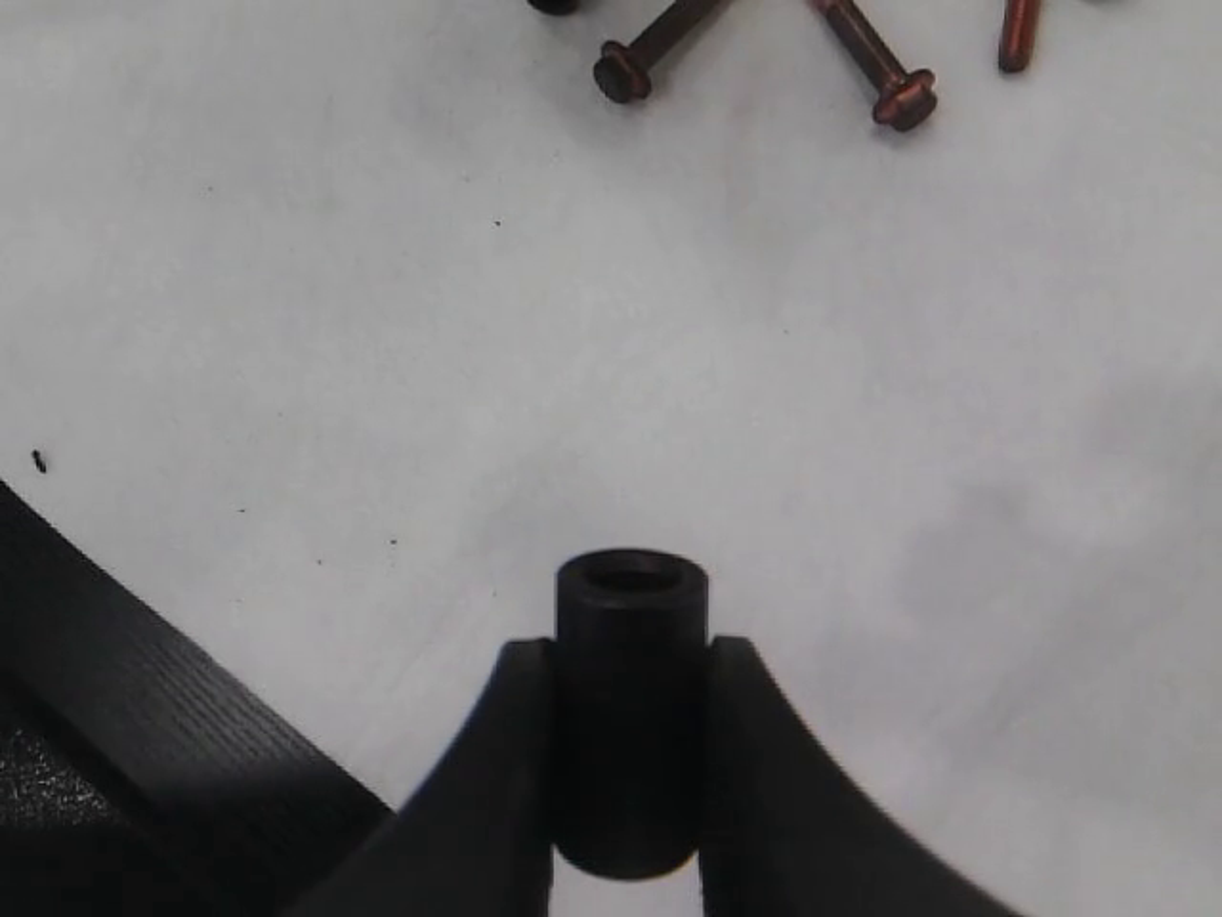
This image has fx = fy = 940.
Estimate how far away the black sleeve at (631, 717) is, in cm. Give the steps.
True size ≈ 3.7 cm
Edge pixels: (631, 549), (631, 879)
Size in pixels = 879 - 549 = 330 px
Distance = focal length × true size / size in pixels = 940 × 3.7 / 330 = 10.5 cm
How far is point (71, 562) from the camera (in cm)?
29.8
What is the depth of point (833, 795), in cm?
8.4
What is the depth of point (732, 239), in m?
0.294
